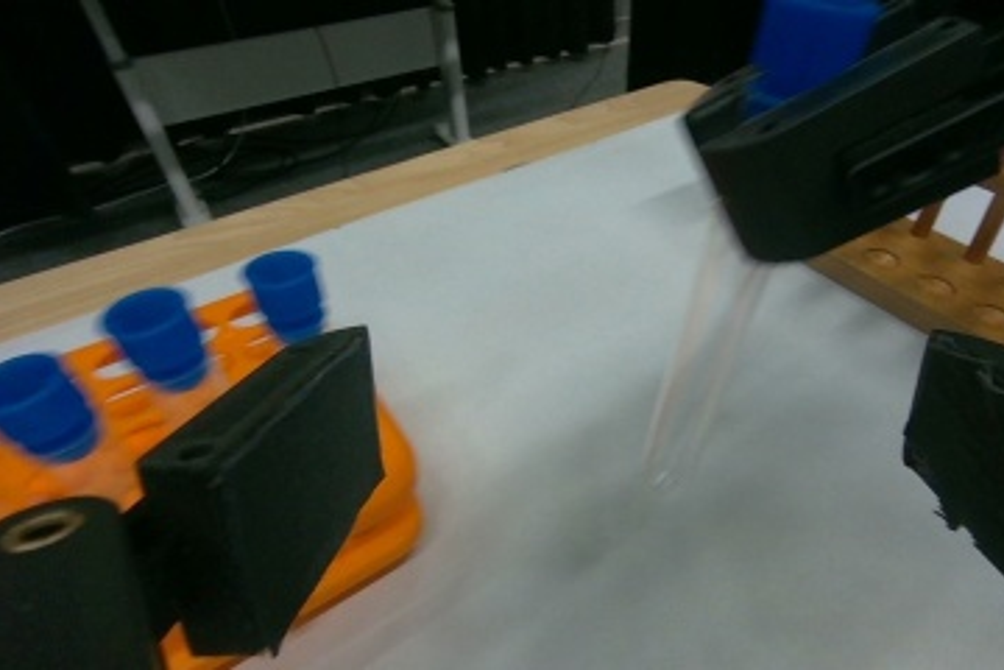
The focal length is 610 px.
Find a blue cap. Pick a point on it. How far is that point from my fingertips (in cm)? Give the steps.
Where the fingertips would meet: pixel (641, 371), depth: about 11.2 cm
Blue cap: pixel (46, 420), depth: about 11.5 cm
Forward = object depth - fingertip depth = 11.5 - 11.2 = 0.3 cm
Right of the fingertips: about -11.4 cm
Down from the fingertips: about 1.0 cm
Distance = sqrt(forward^2 + right^2 + down^2) = sqrt(0.3^2 + (-11.4)^2 + 1.0^2) = 11.4 cm
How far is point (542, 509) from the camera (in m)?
0.225
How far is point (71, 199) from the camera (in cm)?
127.5
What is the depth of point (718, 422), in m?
0.256
